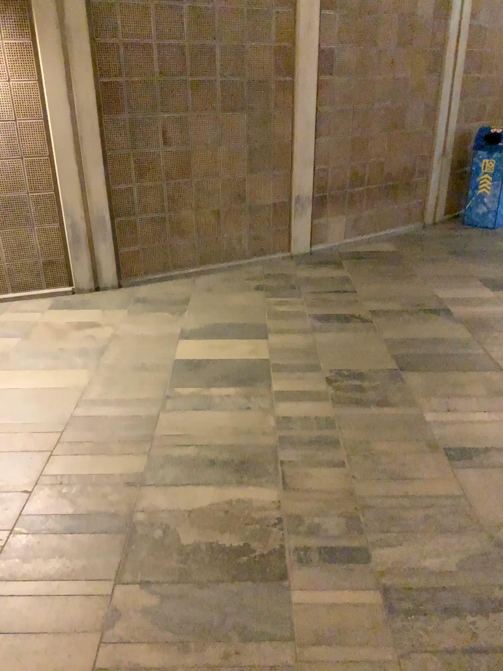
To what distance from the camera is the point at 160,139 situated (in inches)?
173

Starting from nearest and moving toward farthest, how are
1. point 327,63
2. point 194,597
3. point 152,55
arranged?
1. point 194,597
2. point 152,55
3. point 327,63

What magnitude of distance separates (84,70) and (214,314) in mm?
1954

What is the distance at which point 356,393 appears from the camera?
3.05 m

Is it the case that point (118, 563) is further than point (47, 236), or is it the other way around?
point (47, 236)

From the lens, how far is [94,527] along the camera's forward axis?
2152 millimetres

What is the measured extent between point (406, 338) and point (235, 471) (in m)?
1.73

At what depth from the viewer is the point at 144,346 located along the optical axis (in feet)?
11.9

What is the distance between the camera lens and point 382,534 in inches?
82.7

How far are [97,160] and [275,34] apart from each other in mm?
1800

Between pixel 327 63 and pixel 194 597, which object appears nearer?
pixel 194 597

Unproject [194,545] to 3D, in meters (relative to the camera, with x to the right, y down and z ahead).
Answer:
(-0.21, 0.81, 2.06)

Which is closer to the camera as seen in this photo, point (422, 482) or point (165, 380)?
point (422, 482)

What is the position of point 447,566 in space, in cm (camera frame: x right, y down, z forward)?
(70, 84, 196)

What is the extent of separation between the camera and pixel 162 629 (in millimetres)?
1739

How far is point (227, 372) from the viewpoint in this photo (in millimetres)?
3303

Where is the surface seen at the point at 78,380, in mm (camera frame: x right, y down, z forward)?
(-999, 302, 3227)

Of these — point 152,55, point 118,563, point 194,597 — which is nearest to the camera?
point 194,597

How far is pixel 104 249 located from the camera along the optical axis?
14.7 feet

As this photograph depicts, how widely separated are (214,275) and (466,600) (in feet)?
11.4

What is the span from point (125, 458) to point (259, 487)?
0.64 meters

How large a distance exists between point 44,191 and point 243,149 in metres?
1.68

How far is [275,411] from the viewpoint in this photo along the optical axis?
9.53 feet
